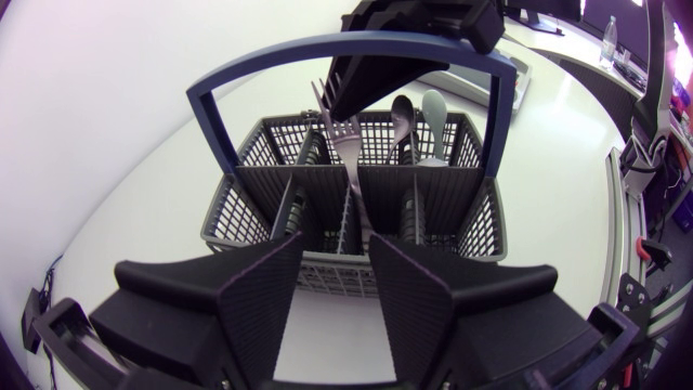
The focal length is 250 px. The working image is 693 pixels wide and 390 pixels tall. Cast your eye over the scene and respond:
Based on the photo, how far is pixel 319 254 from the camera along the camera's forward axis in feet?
0.50

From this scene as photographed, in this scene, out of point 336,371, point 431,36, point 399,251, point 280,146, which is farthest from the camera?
point 280,146

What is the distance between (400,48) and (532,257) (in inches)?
10.76

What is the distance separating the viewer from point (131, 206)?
38.3 cm

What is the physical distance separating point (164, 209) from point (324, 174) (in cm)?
34.4

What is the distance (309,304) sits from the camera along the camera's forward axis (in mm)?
231

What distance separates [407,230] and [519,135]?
33.3cm

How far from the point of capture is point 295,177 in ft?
0.68

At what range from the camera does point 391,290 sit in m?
0.08

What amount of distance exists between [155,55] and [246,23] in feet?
0.88

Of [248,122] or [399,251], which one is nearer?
[399,251]

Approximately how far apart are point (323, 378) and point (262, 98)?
0.55m

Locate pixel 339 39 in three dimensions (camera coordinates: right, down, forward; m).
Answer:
(0.002, -0.069, 0.110)

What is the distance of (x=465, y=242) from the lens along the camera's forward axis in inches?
8.24

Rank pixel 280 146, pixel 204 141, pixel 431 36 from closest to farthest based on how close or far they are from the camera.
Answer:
pixel 431 36 < pixel 280 146 < pixel 204 141

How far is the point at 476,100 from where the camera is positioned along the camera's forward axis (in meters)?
0.40

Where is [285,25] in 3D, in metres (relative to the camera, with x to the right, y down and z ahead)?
(-0.158, -0.470, 0.648)

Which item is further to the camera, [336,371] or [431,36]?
[336,371]

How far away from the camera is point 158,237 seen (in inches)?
12.57

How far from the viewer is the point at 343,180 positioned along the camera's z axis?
7.92 inches

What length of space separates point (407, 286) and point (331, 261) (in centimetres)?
9.7

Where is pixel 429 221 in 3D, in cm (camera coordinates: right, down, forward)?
(9.1, 4.4, 22.5)

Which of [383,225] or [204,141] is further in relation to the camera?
[204,141]
